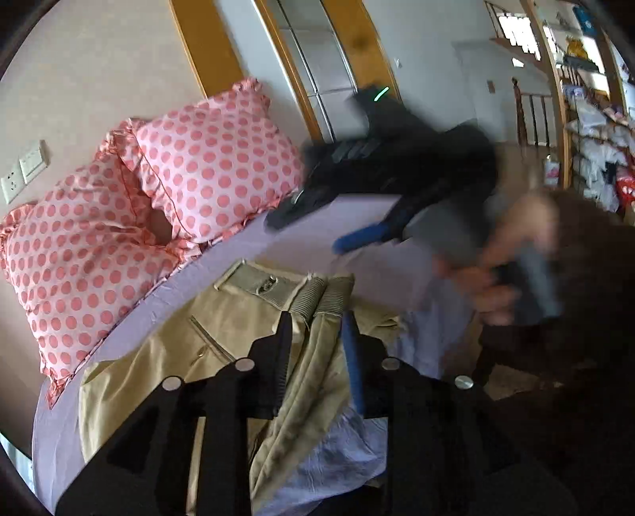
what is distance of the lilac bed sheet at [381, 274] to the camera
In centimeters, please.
24.5 cm
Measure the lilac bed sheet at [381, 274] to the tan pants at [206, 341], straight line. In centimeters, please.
18.9 cm
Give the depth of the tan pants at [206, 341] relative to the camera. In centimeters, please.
21.2 cm
